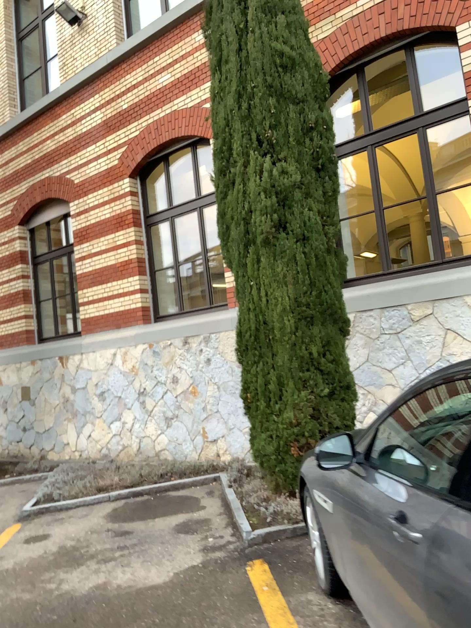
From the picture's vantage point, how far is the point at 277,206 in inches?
176

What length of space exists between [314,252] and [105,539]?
3092 millimetres

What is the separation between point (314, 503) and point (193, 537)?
179cm

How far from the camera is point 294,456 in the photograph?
439 centimetres

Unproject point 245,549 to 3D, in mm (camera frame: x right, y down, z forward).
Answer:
(81, 1799, 3895)

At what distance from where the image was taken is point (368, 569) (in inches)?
82.9

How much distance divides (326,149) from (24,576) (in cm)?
427

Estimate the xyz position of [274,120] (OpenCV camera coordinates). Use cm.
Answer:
(35, -163, 458)

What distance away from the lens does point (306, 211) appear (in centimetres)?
450

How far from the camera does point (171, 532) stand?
4.50m

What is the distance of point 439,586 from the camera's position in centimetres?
140

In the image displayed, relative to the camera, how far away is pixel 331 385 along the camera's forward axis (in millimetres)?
4406

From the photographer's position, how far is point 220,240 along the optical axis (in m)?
4.77

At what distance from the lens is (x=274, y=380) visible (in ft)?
14.6

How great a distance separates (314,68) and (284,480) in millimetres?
3653

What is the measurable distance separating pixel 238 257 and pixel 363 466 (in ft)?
8.95

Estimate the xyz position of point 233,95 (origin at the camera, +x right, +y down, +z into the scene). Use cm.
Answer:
(-1, -191, 473)

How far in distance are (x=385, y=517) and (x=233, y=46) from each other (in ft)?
14.2

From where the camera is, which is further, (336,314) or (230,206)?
(230,206)
